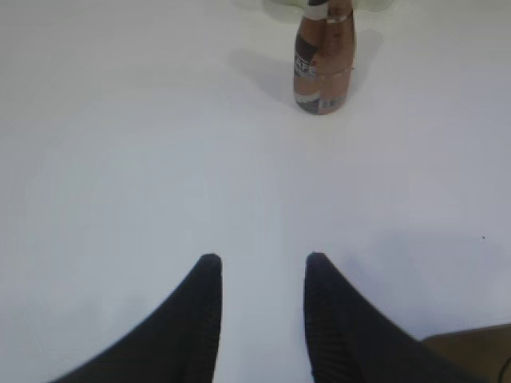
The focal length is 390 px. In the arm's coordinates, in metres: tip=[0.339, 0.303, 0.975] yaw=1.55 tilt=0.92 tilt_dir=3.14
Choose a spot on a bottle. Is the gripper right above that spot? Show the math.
Bottle: pixel (325, 37)
Where the gripper would land: (265, 365)
Gap right in the picture ≈ 0.054 m
Gap up in the picture ≈ 0.249 m
Picture right, in the arm's axes = (cos(yaw), sin(yaw)) = (cos(1.55), sin(1.55)) = (0.021, 1.000)
Picture up, in the arm's axes = (-sin(yaw), cos(yaw)) = (-1.000, 0.021)
Move = gap right × picture right + gap up × picture up = 0.054 × (0.021, 1.000) + 0.249 × (-1.000, 0.021) = (-0.248, 0.059) m
Goal = tip + move = (0.339, 0.303) + (-0.248, 0.059) = (0.091, 0.362) m
Length of the move = √((-0.248)² + 0.059²) = 0.255 m
Lined up (within 0.02 m)? 0.255 ≥ 0.02, so no
